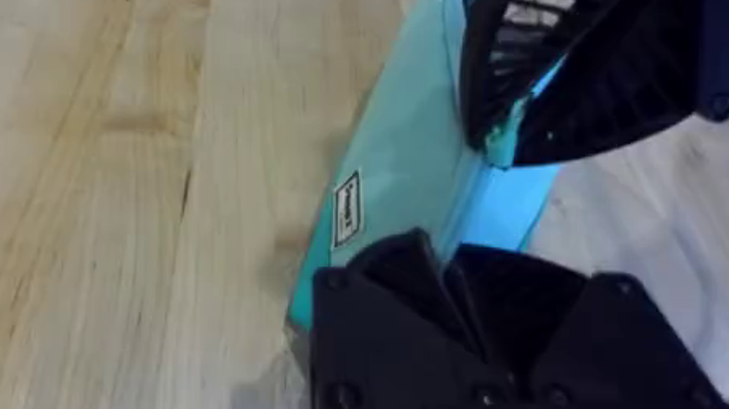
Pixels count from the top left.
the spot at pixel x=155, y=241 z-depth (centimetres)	26.1
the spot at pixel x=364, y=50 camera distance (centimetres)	39.4
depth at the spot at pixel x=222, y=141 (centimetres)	30.8
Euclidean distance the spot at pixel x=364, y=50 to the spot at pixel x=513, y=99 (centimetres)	21.1
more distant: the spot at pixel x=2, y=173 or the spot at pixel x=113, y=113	spot at pixel x=113, y=113
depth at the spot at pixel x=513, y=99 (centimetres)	20.0
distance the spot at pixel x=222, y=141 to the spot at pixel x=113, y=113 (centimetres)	5.8
